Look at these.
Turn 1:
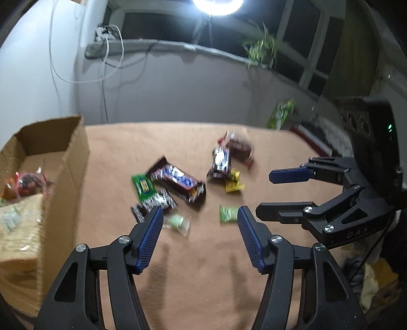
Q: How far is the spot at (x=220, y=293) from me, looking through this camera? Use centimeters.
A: 11.6 centimeters
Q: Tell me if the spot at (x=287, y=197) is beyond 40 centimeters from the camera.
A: no
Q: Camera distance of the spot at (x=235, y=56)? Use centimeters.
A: 61.0 centimeters
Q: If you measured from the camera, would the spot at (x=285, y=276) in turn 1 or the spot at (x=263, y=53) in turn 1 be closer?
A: the spot at (x=285, y=276) in turn 1
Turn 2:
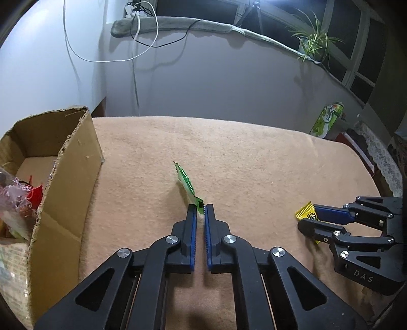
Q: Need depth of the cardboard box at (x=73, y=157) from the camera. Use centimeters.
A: 8.6 centimeters
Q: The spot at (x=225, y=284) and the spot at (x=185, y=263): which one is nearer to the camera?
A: the spot at (x=185, y=263)
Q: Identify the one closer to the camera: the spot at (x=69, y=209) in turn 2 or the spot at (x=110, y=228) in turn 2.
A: the spot at (x=69, y=209) in turn 2
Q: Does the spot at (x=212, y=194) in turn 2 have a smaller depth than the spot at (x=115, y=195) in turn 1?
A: yes
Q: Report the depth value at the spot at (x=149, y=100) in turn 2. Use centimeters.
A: 57.7 centimeters
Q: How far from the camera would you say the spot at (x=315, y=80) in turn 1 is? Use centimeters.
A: 146.6 centimeters
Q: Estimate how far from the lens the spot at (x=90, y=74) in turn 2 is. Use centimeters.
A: 35.0 centimeters
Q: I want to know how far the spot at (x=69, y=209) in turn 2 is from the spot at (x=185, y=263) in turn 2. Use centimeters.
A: 8.7 centimeters
